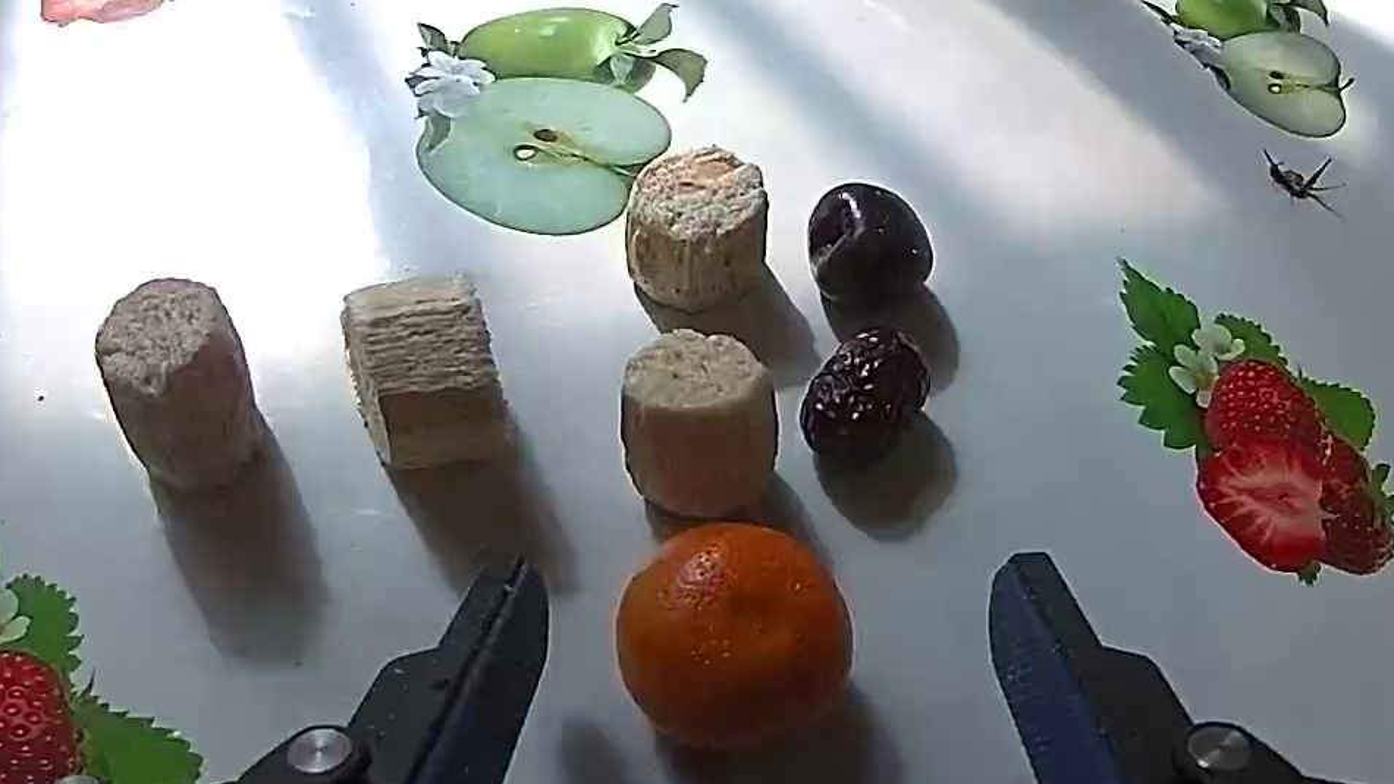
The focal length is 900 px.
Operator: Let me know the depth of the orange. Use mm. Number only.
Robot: 113
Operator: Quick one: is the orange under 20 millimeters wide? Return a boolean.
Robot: False
